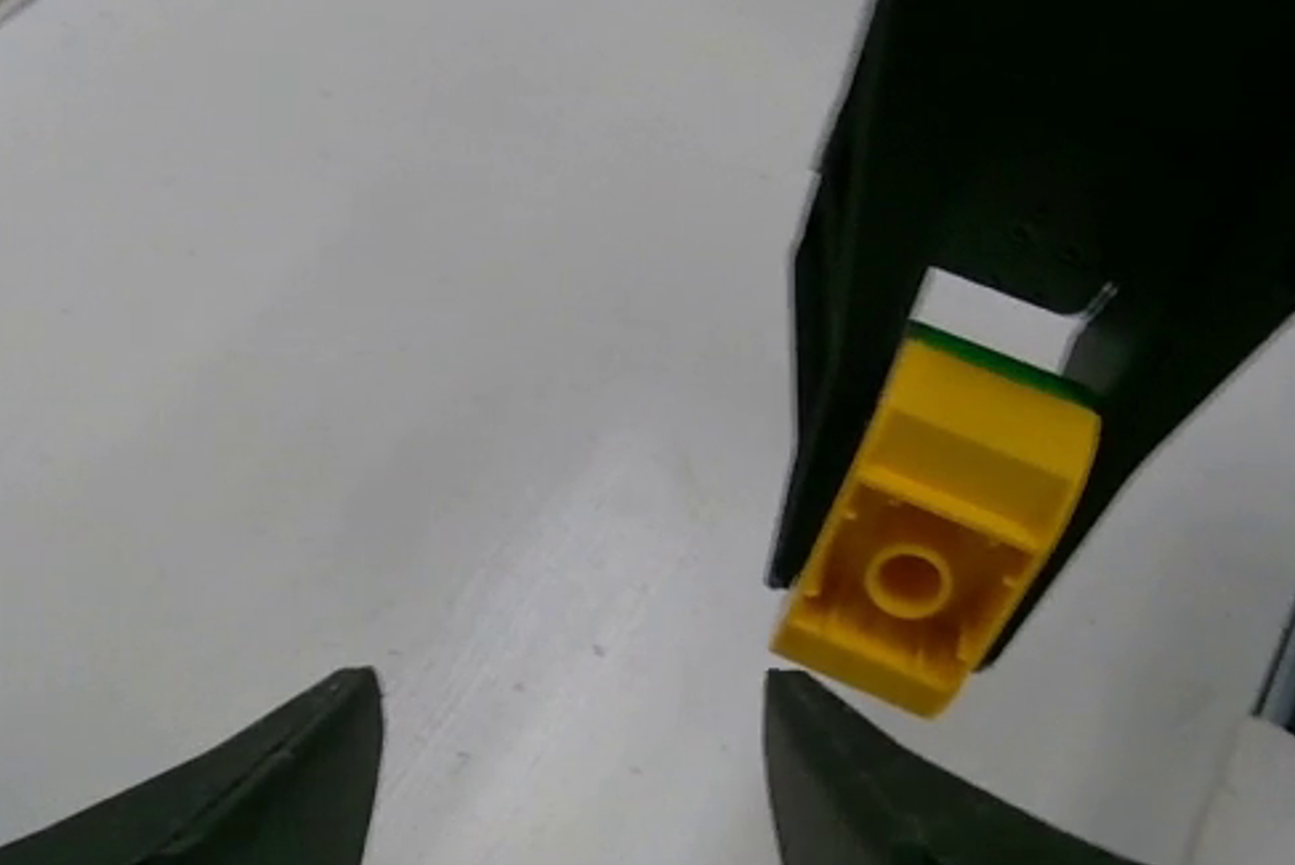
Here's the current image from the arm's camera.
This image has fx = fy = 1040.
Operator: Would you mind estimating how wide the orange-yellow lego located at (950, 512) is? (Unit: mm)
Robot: 33 mm
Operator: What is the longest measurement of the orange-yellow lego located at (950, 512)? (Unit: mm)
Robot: 61 mm
